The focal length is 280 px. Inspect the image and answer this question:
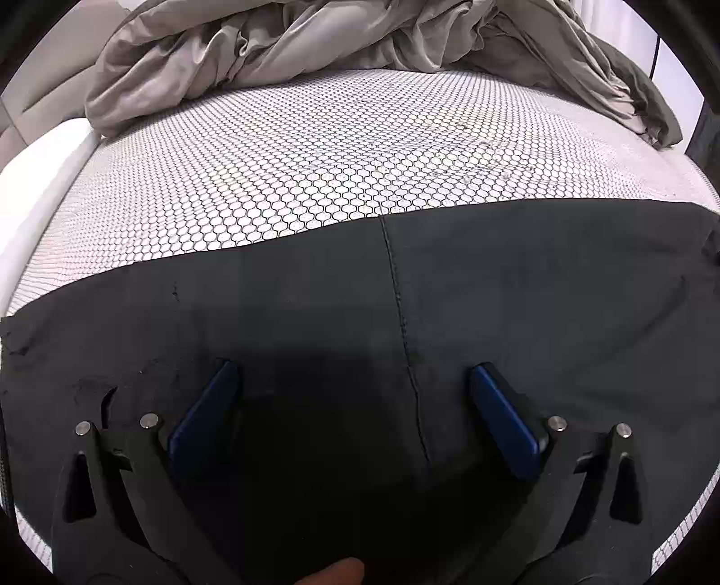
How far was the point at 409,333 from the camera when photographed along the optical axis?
13.7 cm

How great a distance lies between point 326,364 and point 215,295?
0.260 ft

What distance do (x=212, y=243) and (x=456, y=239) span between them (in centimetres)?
17.1

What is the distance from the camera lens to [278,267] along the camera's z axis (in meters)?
0.161

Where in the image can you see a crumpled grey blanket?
[341, 40]

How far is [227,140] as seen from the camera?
278 mm

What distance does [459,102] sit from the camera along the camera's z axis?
329 mm

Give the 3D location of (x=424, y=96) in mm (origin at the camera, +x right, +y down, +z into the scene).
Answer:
(106, -290, 333)

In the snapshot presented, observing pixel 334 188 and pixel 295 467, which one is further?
pixel 334 188

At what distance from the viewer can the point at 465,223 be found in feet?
0.572

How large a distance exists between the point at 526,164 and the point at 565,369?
0.228m

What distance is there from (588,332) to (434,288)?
0.362 ft

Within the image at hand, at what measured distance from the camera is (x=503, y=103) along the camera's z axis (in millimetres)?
346

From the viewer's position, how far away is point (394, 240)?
169 mm

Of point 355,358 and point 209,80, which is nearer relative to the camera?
point 355,358

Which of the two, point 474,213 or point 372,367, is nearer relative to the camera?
point 372,367

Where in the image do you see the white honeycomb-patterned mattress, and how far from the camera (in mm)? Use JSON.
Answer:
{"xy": [341, 166], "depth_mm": 231}

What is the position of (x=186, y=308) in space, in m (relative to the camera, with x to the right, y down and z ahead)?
(-0.101, 0.010, 0.149)

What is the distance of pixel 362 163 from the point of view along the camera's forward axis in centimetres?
23.2
